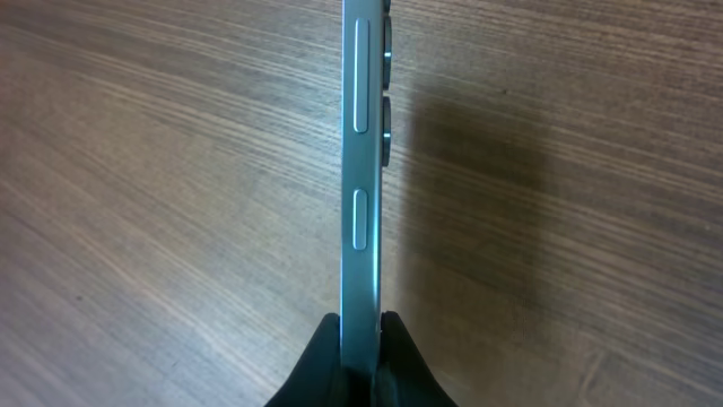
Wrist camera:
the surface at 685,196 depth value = 131 mm
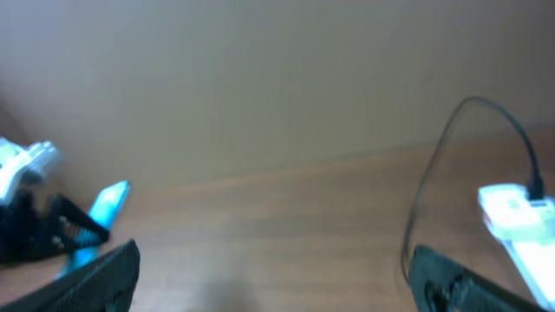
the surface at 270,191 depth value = 626 mm
